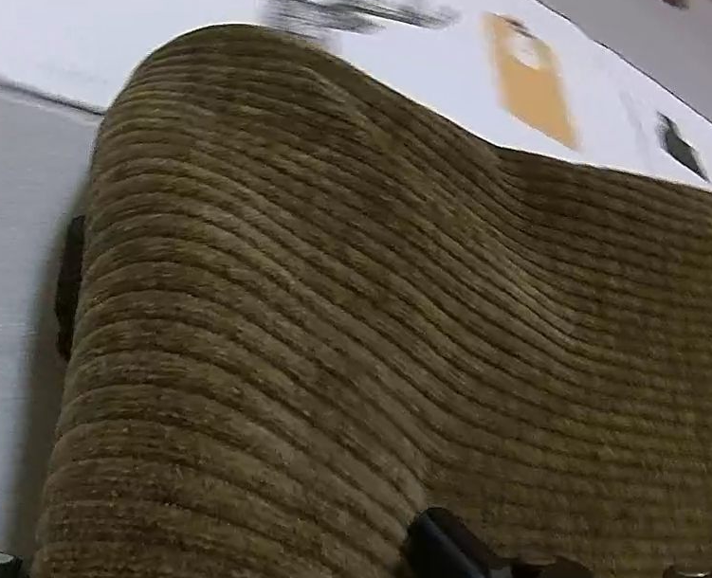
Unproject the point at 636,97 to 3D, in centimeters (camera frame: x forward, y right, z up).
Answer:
(52.8, 22.9, 15.7)

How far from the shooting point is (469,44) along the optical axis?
420 mm

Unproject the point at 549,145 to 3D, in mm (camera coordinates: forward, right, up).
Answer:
(398, 114, 84)

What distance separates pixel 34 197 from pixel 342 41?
19.4 centimetres

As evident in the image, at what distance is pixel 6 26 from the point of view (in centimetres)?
24.6

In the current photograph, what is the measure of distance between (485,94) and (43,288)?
0.281m

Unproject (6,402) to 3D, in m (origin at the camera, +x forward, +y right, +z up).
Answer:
(0.172, -0.094, -0.030)

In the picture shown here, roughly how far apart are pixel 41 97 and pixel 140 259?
0.152 metres

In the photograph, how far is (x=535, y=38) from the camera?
0.481 m

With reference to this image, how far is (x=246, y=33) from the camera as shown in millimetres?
176

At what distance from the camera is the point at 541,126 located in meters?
0.405

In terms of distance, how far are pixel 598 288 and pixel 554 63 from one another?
31.6 cm

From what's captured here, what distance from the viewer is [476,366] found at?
162 mm

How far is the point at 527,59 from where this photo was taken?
45.1 centimetres

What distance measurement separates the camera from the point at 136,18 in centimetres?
28.5

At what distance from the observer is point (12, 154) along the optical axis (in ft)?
0.706
